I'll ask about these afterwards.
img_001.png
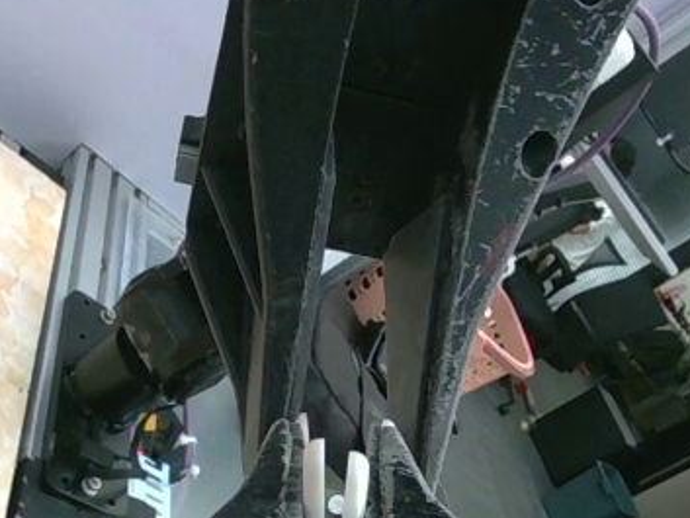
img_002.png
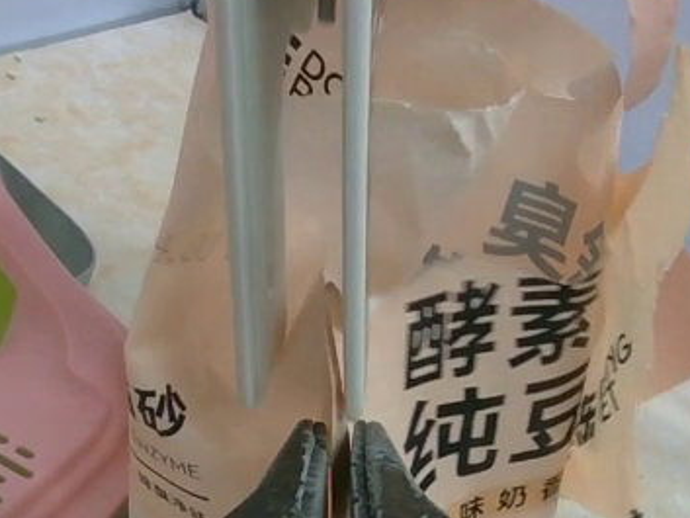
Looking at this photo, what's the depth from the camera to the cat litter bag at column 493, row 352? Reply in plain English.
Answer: 0.167 m.
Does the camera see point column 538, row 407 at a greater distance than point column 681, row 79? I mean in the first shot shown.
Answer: yes
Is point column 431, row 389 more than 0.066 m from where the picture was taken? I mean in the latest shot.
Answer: yes
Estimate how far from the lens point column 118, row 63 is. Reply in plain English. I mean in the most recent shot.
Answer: Approximately 0.713 m.
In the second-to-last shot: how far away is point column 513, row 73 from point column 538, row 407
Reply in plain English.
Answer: ~4.612 m
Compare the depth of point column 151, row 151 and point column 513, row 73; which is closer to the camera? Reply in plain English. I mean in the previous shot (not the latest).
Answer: That's point column 513, row 73.
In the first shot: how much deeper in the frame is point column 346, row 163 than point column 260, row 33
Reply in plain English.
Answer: By about 0.045 m.
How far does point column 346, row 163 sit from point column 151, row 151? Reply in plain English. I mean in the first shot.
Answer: Approximately 0.717 m.
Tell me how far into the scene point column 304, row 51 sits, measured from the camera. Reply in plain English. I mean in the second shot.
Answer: About 0.136 m.
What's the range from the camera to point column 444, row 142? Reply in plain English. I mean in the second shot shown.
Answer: It's about 0.157 m away.
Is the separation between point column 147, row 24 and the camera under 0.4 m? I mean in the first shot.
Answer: no
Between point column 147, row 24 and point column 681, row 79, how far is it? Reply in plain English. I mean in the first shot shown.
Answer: Around 0.608 m.
